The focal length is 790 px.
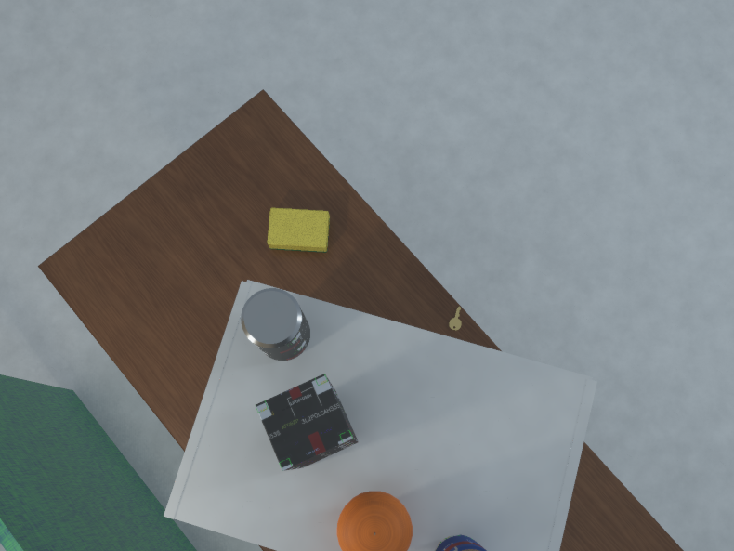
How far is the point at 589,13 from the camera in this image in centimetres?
226.3

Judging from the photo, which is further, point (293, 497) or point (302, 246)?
point (302, 246)

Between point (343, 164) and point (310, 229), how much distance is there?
0.858m

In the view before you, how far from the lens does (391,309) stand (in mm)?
1344

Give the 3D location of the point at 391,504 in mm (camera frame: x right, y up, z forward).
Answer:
(27, -249, 858)

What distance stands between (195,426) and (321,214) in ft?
1.682

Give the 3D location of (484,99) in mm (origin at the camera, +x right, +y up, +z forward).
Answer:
(330, 493, 2206)

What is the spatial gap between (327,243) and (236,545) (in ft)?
3.166

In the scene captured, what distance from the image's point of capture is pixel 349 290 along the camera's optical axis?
53.26 inches

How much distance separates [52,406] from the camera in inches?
70.49

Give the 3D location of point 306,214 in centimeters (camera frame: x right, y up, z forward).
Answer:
(-10.4, 10.5, 134.7)

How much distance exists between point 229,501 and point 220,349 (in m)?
0.179

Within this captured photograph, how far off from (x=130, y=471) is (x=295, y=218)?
95.9 cm

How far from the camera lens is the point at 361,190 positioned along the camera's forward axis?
2151mm

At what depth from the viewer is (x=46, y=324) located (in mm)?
2078

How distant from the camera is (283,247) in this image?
4.437 ft

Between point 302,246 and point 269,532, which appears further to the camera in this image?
point 302,246

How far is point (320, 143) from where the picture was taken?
218.3 centimetres

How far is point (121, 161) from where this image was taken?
217.9 cm

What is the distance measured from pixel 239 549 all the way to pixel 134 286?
885 mm
